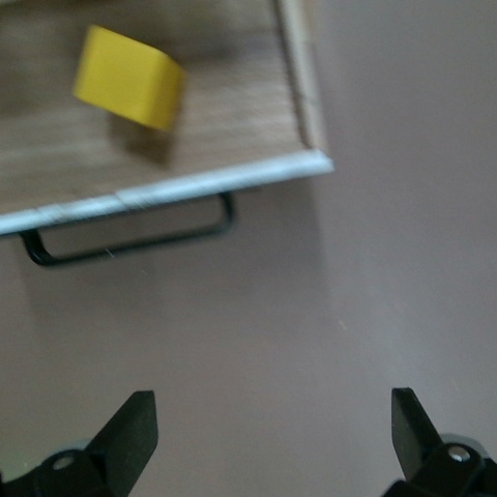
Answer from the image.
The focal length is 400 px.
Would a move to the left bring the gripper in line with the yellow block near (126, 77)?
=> Yes.
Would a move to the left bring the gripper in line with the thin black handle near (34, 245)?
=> Yes.
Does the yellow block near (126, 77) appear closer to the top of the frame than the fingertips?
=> Yes.
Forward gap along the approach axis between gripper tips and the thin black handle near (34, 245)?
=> Approx. 287 mm.
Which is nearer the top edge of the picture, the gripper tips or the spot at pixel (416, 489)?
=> The gripper tips.
